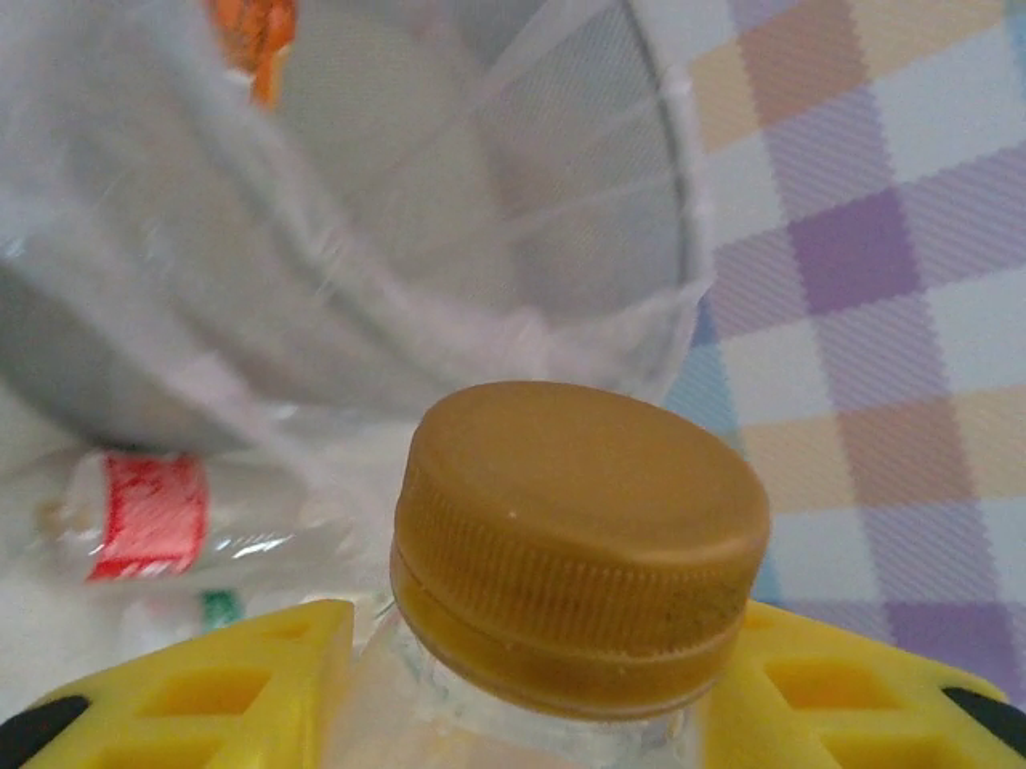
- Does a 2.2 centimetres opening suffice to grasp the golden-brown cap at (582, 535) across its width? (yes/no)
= no
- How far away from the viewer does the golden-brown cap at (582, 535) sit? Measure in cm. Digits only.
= 5.4
